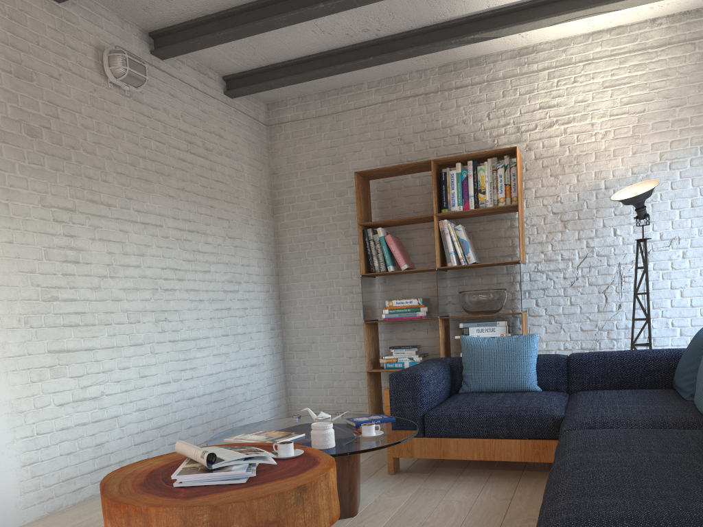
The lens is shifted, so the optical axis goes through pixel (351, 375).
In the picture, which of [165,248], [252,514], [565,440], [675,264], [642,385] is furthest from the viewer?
[675,264]

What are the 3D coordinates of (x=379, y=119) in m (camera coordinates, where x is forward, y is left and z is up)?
(5.28, -0.25, 2.25)

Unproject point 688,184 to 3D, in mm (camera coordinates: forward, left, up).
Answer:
(4471, -2515, 1426)

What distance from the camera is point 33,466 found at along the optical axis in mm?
3247

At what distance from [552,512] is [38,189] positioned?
3.14 meters

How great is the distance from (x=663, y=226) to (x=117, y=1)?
411cm

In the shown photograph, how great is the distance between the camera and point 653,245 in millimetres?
4604

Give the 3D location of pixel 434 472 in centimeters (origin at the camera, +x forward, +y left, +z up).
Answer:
(370, -51, -60)

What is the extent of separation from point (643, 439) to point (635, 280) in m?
2.34

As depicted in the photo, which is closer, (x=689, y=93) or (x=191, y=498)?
(x=191, y=498)

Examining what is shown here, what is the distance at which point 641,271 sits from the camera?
4657mm

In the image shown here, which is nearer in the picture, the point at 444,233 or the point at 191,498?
the point at 191,498

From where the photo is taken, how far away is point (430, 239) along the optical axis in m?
5.24

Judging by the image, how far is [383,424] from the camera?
3.17m

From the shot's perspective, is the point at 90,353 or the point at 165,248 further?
the point at 165,248

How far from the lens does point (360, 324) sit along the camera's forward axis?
558cm

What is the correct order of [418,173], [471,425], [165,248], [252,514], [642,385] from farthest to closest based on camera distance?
1. [418,173]
2. [165,248]
3. [642,385]
4. [471,425]
5. [252,514]

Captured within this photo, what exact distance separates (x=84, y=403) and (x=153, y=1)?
2557 millimetres

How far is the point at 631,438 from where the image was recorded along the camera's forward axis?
2.44 metres

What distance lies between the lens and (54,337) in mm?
3391

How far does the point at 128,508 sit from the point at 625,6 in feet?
14.1

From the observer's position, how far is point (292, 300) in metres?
5.81

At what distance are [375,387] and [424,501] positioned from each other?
227 cm
